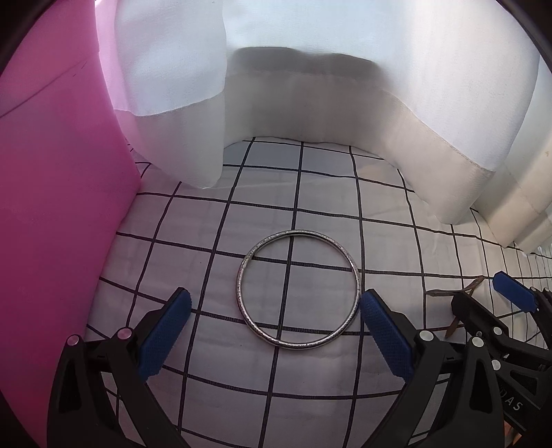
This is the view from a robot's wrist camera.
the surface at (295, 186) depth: 15.7 cm
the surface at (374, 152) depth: 18.2 cm
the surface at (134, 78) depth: 7.9 cm
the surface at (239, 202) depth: 15.0 cm
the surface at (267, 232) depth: 13.8 cm
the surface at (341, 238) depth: 13.6 cm
